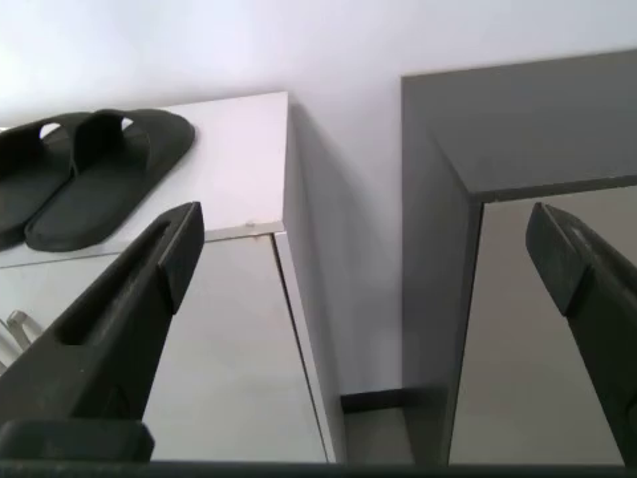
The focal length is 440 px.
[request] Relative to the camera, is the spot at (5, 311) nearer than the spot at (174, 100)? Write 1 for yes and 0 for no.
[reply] 1
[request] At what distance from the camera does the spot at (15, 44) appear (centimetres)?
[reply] 52.9 cm
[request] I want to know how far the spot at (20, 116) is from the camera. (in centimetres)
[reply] 57.5 cm
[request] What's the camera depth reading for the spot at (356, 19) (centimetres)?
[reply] 55.0 cm
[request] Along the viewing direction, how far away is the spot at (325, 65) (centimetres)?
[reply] 58.1 cm
